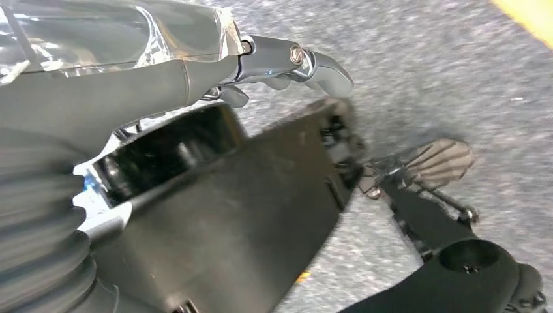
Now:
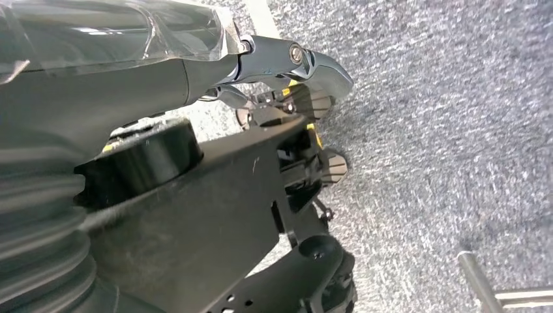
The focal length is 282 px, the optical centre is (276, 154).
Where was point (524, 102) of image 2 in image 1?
out of view
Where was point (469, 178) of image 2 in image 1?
out of view
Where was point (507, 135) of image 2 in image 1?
out of view
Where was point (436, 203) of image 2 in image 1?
out of view
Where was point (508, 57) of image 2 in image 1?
out of view
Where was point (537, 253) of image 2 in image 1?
out of view
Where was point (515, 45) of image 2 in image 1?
out of view
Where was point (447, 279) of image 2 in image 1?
out of view
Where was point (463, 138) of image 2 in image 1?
out of view
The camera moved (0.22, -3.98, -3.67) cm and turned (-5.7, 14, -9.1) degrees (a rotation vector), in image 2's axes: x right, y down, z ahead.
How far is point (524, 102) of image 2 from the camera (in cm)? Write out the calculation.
Match in image 1: out of view, so can't triangulate
Depth ≈ 60.1 cm
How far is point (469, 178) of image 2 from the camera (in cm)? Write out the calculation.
Match in image 1: out of view, so can't triangulate
Depth ≈ 68.6 cm
